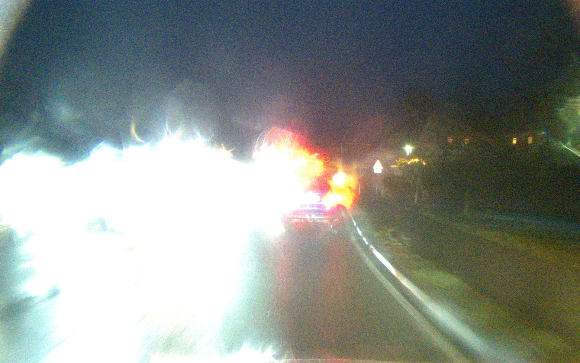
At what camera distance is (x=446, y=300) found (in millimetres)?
5825

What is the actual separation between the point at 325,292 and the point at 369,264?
7.49ft

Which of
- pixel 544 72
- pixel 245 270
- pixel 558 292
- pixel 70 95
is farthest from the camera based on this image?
pixel 70 95

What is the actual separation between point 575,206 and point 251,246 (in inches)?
1130

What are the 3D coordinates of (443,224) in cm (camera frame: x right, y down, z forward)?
(510, 150, 1675)

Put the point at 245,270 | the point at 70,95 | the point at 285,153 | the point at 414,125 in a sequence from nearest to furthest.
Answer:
1. the point at 245,270
2. the point at 285,153
3. the point at 70,95
4. the point at 414,125

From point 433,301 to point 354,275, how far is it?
1792 mm

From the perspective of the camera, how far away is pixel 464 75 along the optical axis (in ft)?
76.0

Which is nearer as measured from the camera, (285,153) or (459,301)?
(459,301)

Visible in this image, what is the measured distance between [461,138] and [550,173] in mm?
15575

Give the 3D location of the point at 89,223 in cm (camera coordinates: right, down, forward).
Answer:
(-585, 122, 1389)

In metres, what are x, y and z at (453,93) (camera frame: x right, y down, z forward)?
(7.52, -3.84, 23.06)

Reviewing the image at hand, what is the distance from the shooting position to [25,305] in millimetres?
5675

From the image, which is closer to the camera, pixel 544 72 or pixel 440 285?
pixel 440 285

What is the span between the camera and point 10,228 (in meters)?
13.5

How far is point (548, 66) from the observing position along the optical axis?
456 inches

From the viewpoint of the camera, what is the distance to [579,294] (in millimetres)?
6362

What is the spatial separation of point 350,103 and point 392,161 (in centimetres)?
602

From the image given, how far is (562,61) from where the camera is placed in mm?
11241

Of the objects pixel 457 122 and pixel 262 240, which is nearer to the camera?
pixel 262 240

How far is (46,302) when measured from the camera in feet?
19.6

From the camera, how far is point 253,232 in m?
14.0

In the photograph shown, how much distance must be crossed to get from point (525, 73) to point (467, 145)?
1282 cm
